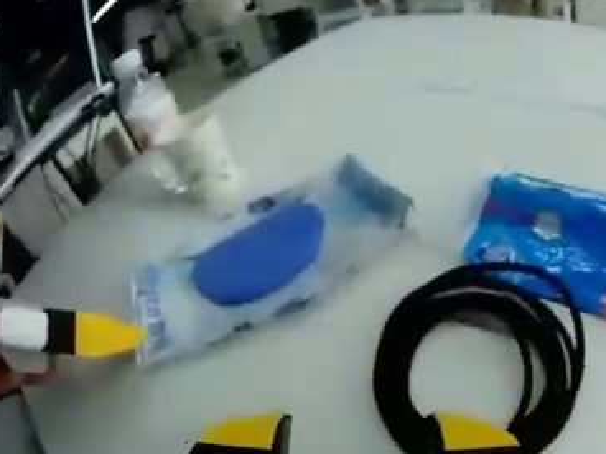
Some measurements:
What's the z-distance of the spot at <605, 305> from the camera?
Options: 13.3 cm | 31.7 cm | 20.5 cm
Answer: 13.3 cm
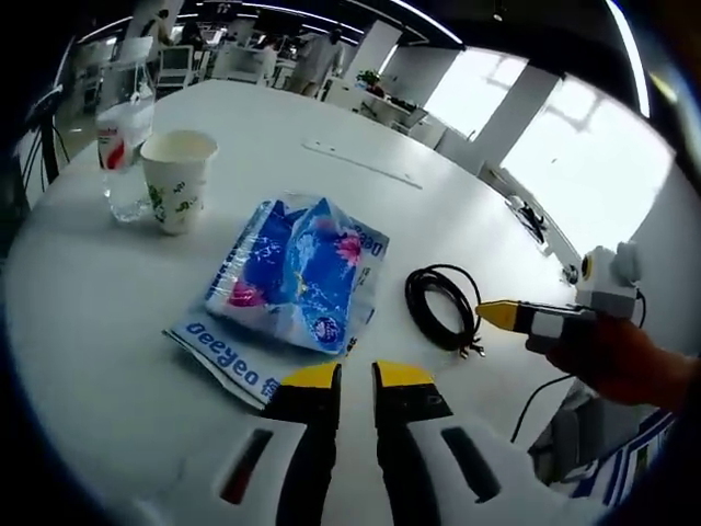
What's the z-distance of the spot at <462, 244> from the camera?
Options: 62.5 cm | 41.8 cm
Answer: 41.8 cm
